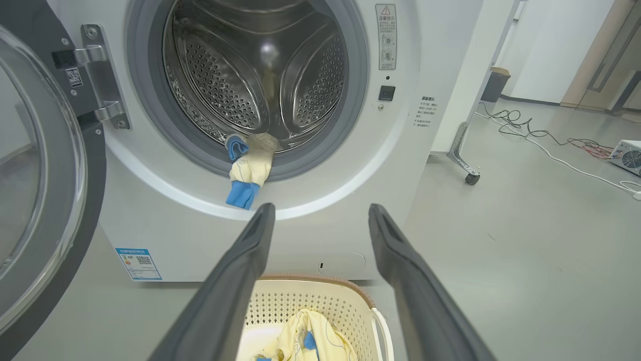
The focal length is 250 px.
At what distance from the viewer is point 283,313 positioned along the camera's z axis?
0.497 m

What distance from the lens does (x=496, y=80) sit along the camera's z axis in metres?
2.625

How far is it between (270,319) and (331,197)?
11.21 inches

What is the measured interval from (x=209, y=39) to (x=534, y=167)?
5.629 ft

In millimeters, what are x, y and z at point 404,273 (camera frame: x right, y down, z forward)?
(26, 30, 77)

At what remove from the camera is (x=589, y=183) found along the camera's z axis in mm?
1260

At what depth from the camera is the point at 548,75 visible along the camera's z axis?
265.8cm

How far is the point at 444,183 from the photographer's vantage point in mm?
1118

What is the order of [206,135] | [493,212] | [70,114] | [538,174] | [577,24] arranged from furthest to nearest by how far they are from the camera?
1. [577,24]
2. [538,174]
3. [493,212]
4. [206,135]
5. [70,114]

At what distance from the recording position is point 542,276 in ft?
2.344

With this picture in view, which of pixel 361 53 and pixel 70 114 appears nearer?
pixel 70 114

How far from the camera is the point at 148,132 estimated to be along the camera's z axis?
0.371 m

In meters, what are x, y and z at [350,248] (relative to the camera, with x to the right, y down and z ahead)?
(0.066, 0.159, 0.537)

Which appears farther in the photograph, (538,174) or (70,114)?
(538,174)

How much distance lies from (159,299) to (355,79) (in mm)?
614

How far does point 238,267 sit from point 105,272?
72.9 centimetres

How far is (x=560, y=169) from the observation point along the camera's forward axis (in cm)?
137.4

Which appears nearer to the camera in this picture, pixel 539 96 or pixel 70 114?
pixel 70 114

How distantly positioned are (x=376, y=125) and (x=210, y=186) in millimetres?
308

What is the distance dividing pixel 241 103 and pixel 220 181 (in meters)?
0.152

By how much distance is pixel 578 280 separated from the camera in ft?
2.320

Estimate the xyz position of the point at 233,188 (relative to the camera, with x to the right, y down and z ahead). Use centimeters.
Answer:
(-14.5, 2.2, 41.3)

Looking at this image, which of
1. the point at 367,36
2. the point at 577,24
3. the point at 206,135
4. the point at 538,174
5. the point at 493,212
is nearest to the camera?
the point at 367,36
